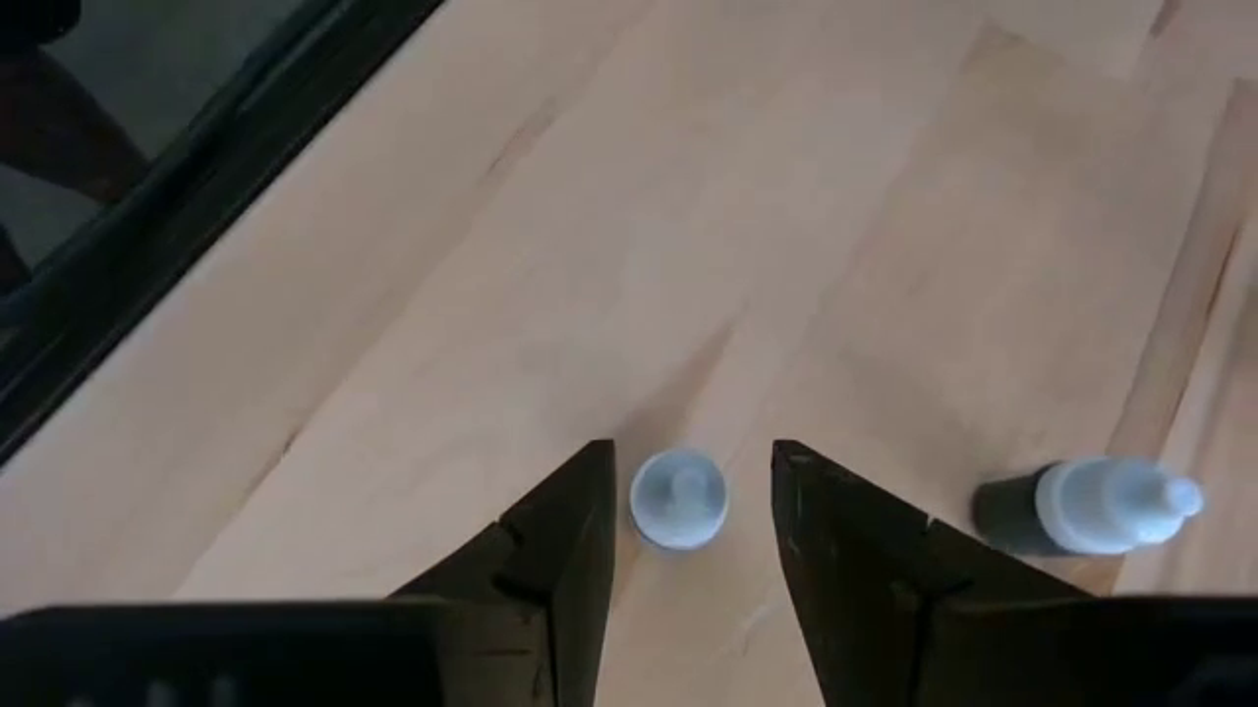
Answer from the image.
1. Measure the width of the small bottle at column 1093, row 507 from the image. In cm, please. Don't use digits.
Two centimetres.
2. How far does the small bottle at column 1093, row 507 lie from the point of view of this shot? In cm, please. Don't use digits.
Eleven centimetres.
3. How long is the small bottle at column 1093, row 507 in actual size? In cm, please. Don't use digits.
Five centimetres.
